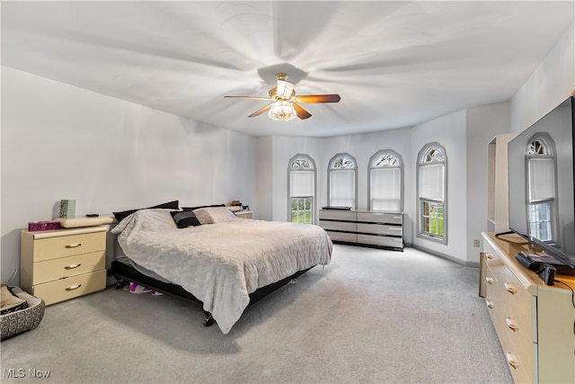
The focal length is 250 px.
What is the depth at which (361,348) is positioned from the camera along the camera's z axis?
2.01 meters

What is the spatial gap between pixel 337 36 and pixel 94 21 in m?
1.90

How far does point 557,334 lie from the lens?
121 cm

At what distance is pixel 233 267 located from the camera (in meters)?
2.15

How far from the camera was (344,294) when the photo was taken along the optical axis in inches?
120

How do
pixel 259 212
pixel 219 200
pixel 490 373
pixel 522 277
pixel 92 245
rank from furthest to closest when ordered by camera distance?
1. pixel 259 212
2. pixel 219 200
3. pixel 92 245
4. pixel 490 373
5. pixel 522 277

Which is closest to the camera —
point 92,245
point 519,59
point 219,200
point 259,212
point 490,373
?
point 490,373

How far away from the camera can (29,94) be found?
283cm

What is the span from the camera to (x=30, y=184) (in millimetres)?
2848

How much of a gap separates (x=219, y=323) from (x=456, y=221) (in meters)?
4.15

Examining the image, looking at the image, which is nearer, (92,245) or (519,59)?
(519,59)

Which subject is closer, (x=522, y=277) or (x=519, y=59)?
(x=522, y=277)

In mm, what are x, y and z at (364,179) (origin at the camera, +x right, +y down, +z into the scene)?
(1809, -296, 5949)

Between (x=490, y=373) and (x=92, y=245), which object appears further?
(x=92, y=245)

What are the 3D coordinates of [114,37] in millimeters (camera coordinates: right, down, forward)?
(-1470, -1313, 2146)

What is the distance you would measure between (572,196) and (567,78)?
1.46m

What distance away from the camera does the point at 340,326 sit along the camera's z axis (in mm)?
2324

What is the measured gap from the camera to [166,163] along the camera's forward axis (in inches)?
167

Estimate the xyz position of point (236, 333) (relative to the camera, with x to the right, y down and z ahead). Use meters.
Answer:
(-0.45, 1.24, 2.22)

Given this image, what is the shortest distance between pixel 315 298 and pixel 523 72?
3413 mm

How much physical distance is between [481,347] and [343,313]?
3.68ft

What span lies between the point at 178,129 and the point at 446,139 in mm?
4753

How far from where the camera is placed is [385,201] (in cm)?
573
